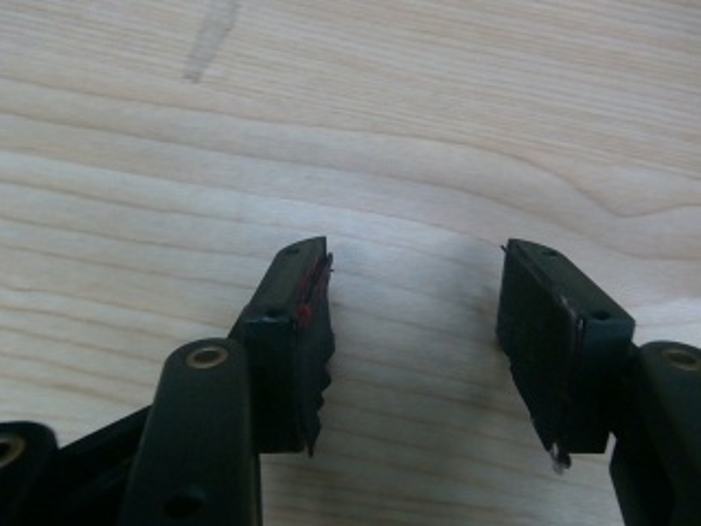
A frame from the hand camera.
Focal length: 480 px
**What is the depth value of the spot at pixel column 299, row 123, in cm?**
12.8

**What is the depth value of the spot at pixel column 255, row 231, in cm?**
11.7

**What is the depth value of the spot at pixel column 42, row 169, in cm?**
12.4

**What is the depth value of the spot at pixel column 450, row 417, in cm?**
10.2

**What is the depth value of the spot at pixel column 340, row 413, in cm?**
10.3

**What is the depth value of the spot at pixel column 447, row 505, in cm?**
9.6

